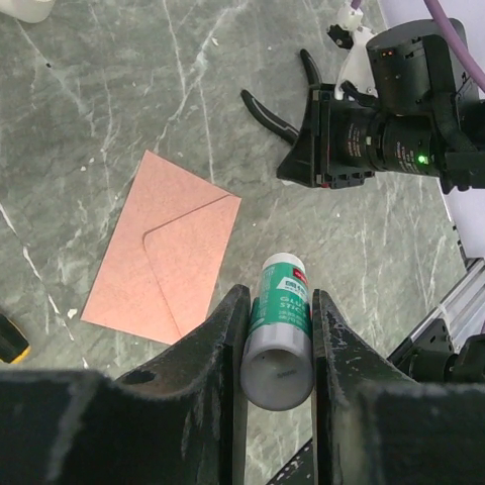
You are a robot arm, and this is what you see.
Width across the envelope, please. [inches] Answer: Around 4.2 in
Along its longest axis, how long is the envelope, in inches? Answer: Around 6.4 in
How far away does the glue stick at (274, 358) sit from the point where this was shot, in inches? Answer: Around 3.5 in
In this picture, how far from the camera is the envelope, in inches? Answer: Around 15.7 in
